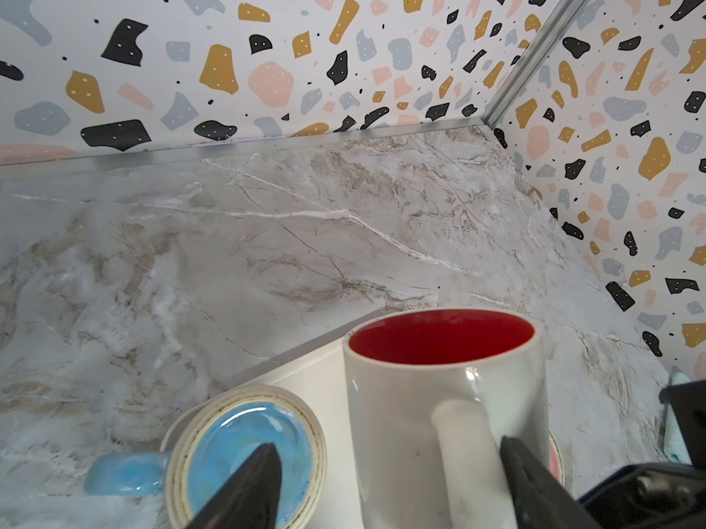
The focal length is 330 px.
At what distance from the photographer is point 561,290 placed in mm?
508

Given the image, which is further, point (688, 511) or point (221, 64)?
point (221, 64)

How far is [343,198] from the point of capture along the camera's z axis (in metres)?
0.455

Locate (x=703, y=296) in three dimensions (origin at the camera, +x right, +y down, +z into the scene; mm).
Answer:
(602, 51, 498)

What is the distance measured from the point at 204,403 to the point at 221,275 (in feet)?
0.394

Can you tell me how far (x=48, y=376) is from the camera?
0.922 ft

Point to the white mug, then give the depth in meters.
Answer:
(440, 386), 0.100 meters

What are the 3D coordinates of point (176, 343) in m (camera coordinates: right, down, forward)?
(-0.155, 0.066, 0.316)

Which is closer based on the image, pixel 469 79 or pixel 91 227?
pixel 91 227

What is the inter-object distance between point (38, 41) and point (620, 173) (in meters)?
0.780

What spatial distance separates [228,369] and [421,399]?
0.848 ft

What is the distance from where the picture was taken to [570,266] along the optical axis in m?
0.545

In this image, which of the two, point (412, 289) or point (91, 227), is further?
point (412, 289)

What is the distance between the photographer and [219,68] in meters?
0.384

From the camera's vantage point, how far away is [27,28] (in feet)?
0.956

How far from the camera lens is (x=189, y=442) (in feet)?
0.609

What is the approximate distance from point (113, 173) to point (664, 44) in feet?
2.531

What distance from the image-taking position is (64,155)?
15.09 inches
